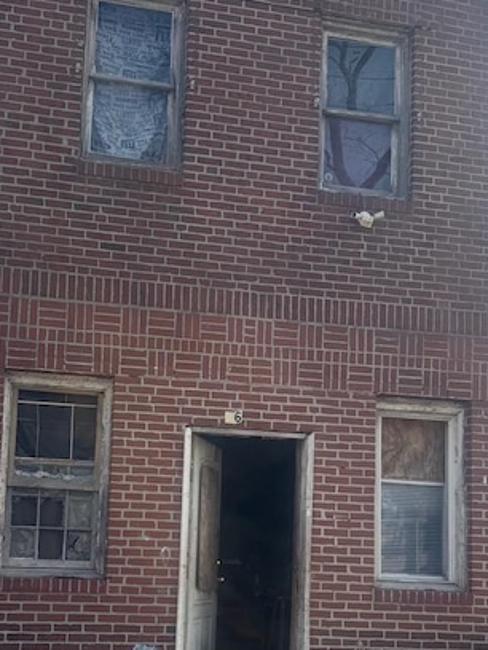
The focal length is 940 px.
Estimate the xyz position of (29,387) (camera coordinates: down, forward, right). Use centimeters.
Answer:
(47, 693, -160)

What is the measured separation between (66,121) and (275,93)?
68.9 inches

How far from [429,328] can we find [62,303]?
296 centimetres

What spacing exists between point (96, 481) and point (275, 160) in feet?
9.71

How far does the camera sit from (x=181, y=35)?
794 cm

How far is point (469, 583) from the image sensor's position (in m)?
7.45

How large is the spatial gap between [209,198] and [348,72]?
72.1 inches

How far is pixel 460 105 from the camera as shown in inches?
331

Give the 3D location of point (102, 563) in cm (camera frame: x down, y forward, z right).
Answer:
(175, 672, -103)

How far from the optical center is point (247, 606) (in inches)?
361

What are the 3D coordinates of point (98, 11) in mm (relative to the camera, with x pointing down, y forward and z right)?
(-2495, 7824, -1183)

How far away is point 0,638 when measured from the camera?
6313 millimetres

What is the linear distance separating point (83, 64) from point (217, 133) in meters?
1.17

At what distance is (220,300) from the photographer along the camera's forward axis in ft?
24.2

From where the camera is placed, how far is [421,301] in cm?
785

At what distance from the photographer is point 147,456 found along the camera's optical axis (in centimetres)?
693

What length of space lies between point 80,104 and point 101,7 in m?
0.93

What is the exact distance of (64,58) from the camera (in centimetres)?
749
